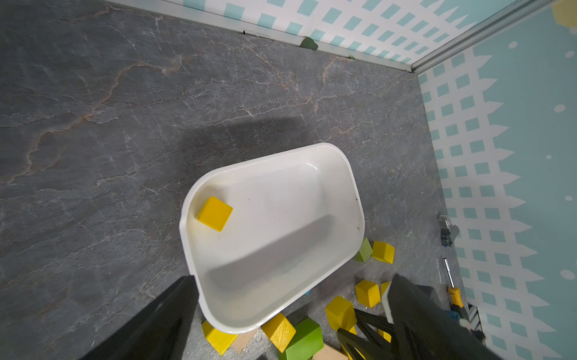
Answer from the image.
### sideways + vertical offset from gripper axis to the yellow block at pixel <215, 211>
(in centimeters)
Left: 8.9 cm; down: 5.5 cm

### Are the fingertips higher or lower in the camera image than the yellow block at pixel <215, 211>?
Lower

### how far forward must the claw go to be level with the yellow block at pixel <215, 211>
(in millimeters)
130 mm

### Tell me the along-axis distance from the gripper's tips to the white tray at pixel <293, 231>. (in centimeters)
18.3 cm

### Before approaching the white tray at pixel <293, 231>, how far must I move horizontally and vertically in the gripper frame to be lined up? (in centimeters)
Right: 0.4 cm; down: 13.1 cm

